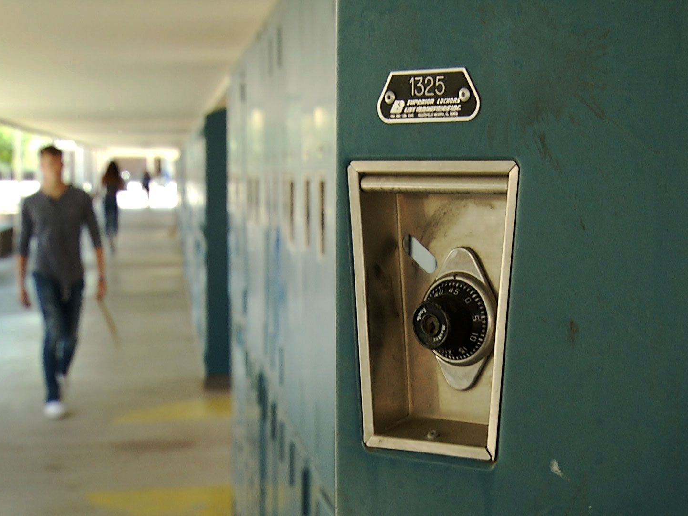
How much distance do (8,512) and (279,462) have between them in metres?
2.47

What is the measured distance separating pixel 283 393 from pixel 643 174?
210 centimetres

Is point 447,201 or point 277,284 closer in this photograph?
point 447,201

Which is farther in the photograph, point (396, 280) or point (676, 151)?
point (396, 280)

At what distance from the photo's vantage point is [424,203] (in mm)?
1646

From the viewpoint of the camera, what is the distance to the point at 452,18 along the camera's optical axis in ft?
4.94

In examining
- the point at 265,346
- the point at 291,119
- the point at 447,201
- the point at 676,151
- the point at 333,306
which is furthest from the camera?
the point at 265,346

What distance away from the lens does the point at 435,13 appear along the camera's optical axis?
1521 mm

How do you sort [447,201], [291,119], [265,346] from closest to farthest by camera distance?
[447,201], [291,119], [265,346]

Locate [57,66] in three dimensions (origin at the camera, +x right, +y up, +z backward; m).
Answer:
(-1.97, 1.32, -6.44)

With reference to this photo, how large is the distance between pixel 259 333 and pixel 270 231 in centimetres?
59

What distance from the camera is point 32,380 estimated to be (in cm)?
816

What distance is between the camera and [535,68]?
1444 millimetres

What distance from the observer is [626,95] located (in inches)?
54.8

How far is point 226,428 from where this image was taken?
677cm

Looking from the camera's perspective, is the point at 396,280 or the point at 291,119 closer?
the point at 396,280

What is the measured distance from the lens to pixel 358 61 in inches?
63.4

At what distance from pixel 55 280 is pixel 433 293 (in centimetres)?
531

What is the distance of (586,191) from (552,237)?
3.5 inches

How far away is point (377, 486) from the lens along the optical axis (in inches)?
65.3

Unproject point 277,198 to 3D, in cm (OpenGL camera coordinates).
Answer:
(-24, 21, -333)

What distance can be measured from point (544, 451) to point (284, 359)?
1.81m

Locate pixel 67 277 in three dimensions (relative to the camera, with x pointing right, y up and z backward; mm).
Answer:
(-1900, -136, -6424)
